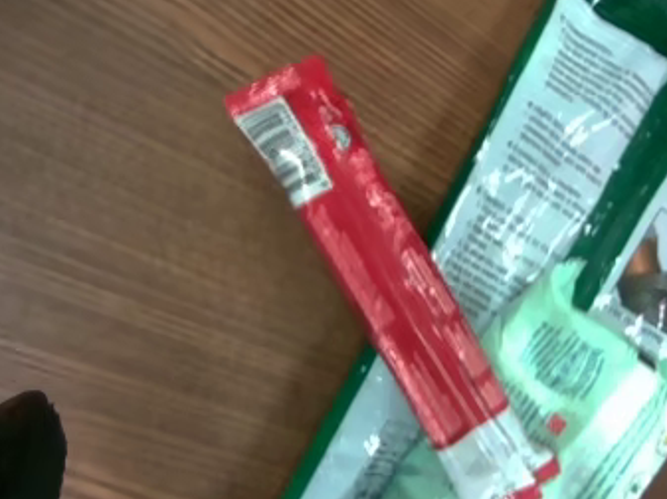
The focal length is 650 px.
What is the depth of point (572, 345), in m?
0.201
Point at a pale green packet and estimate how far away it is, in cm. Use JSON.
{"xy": [600, 404], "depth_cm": 20.3}
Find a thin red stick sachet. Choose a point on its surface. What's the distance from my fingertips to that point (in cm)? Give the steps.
Where the fingertips would meet: pixel (391, 426), depth ~ 9.5 cm
Thin red stick sachet: pixel (291, 111), depth ~ 19.0 cm
Ahead = object depth - fingertip depth = 19.0 - 9.5 = 9.5 cm
Right of the fingertips ~ -3.0 cm
Down from the fingertips ~ -5.9 cm
Distance = sqrt(ahead**2 + right**2 + down**2) = sqrt(9.5**2 + (-3.0)**2 + (-5.9)**2) = 11.6 cm
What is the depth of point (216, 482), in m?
0.203
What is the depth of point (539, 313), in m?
0.202
